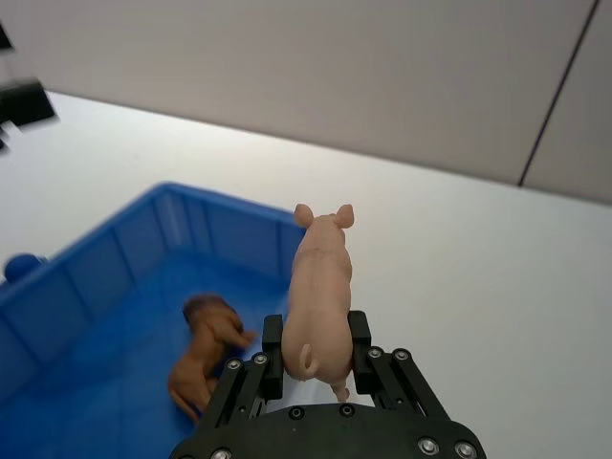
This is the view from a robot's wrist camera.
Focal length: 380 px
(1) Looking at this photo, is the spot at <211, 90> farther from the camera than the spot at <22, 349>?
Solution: yes
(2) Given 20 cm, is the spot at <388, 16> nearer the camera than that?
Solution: no
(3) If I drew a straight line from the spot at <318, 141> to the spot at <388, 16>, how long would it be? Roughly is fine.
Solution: Looks like 19 cm.
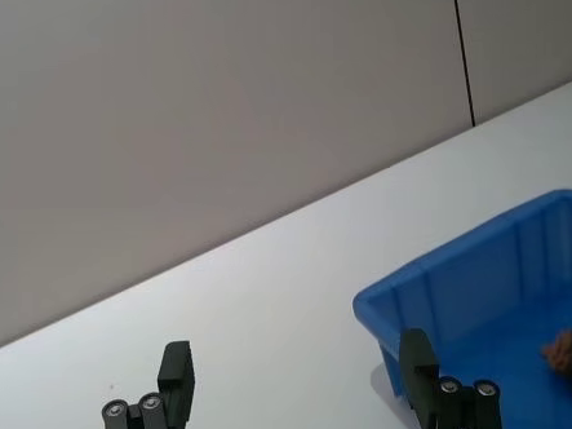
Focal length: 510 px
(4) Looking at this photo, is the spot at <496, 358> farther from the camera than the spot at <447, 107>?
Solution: no
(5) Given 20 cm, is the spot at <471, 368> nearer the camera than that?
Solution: no
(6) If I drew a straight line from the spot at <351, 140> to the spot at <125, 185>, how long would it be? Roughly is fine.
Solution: Looks like 26 cm.
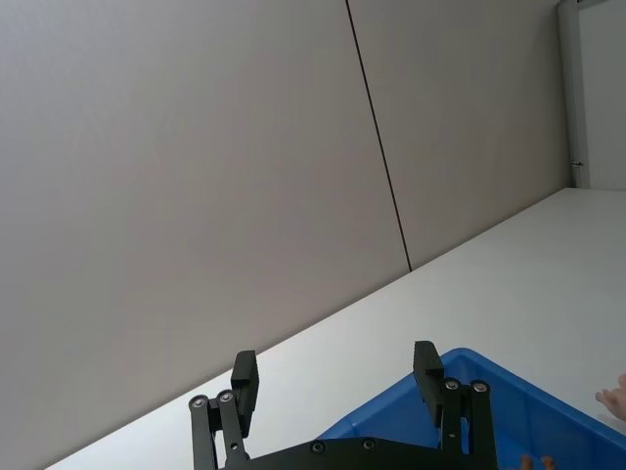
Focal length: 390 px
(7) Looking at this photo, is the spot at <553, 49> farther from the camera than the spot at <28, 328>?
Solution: yes
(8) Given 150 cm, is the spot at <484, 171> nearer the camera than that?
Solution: yes
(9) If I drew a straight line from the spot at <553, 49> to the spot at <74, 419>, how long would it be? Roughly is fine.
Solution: Looks like 97 cm.
